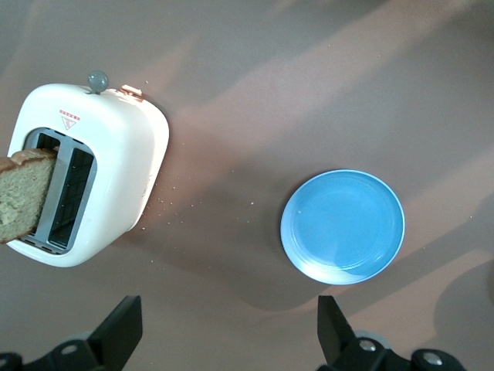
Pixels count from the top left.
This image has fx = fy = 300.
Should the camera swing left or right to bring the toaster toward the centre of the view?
Left
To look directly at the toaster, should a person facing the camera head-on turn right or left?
Right
